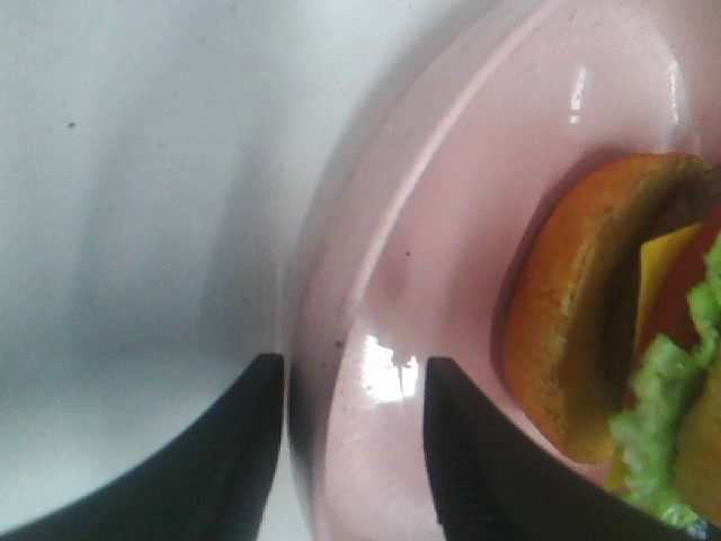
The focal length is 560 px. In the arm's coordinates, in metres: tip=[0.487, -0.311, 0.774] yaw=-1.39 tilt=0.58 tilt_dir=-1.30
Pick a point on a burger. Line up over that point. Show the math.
Burger: pixel (596, 327)
Going straight down, the gripper lands at: (317, 358)
Error right in the picture ≈ 0.076 m
Error up in the picture ≈ -0.002 m
Picture right, in the arm's axes = (cos(yaw), sin(yaw)) = (cos(-1.39), sin(-1.39)) = (0.180, -0.984)
Picture up, in the arm's axes = (-sin(yaw), cos(yaw)) = (0.984, 0.180)
Move = error right × picture right + error up × picture up = 0.076 × (0.180, -0.984) + (-0.002) × (0.984, 0.180) = (0.012, -0.075) m
New position = tip + move = (0.487, -0.311) + (0.012, -0.075) = (0.499, -0.386) m
Length of the move = √(0.012² + (-0.075)²) = 0.076 m
Lined up before moving (within 0.02 m)? 0.076 ≥ 0.02, so no
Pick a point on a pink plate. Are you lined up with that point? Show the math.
Pink plate: pixel (450, 224)
Going straight down, the gripper lands at: (317, 358)
Error right in the picture ≈ 0.037 m
Error up in the picture ≈ 0.029 m
Picture right, in the arm's axes = (cos(yaw), sin(yaw)) = (cos(-1.39), sin(-1.39)) = (0.180, -0.984)
Picture up, in the arm's axes = (-sin(yaw), cos(yaw)) = (0.984, 0.180)
Move = error right × picture right + error up × picture up = 0.037 × (0.180, -0.984) + 0.029 × (0.984, 0.180) = (0.035, -0.031) m
New position = tip + move = (0.487, -0.311) + (0.035, -0.031) = (0.522, -0.342) m
Length of the move = √(0.035² + (-0.031)²) = 0.047 m
Lined up (within 0.02 m)? 0.047 ≥ 0.02, so no
